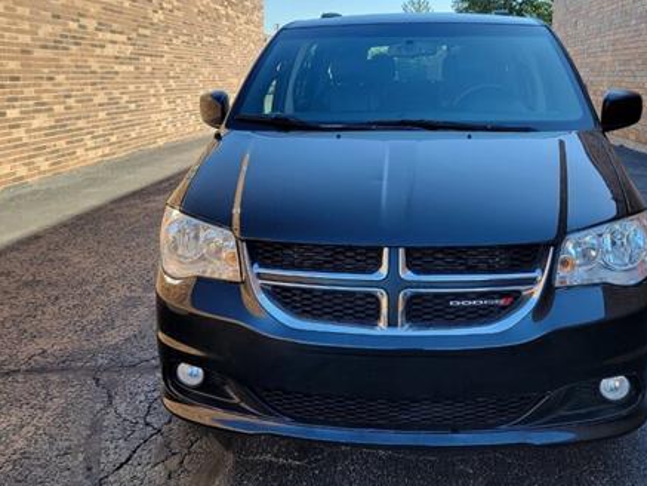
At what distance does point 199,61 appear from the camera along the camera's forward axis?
13.3m

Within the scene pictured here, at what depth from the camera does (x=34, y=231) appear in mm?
5325

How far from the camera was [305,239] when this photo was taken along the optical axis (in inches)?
70.7

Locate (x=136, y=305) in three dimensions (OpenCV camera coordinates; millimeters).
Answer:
(-1158, 388, 3736)

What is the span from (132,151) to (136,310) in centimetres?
701

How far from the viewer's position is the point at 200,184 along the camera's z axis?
2.19m

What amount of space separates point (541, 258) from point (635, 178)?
6.71 metres

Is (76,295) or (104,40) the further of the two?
(104,40)

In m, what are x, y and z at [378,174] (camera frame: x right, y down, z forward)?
(0.20, -0.25, 2.04)

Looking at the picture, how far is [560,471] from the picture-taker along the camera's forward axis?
205 centimetres

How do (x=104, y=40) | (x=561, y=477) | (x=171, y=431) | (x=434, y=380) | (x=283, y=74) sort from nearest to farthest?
(x=434, y=380) < (x=561, y=477) < (x=171, y=431) < (x=283, y=74) < (x=104, y=40)

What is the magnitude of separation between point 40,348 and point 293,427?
1941 millimetres

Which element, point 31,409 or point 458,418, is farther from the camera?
point 31,409

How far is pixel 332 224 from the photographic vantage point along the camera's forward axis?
5.96 feet

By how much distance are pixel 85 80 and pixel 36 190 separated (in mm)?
2111

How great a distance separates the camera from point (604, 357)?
173 centimetres

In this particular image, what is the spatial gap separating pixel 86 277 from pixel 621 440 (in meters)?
3.55

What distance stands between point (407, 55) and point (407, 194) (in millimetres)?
1346

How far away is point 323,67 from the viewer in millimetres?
3065

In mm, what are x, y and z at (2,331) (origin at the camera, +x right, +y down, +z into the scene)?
(-1793, 487, 3430)

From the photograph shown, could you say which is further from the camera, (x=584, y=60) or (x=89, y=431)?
(x=584, y=60)

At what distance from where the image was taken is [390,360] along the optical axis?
5.62 feet

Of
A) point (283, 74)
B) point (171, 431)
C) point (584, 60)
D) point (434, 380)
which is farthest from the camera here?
point (584, 60)
